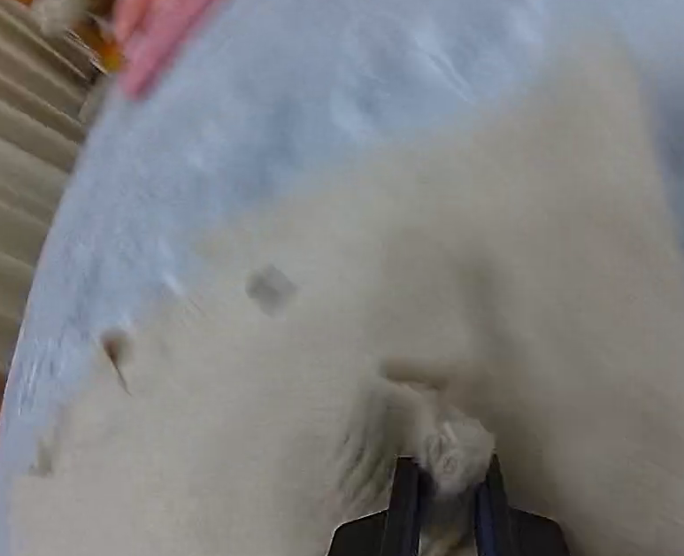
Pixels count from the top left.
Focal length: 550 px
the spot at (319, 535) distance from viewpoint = 174 mm
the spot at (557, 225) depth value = 156 mm
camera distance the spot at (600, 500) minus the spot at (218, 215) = -239 mm
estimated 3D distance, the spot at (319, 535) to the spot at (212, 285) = 174 mm
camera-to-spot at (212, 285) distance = 312 mm
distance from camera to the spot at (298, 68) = 373 mm
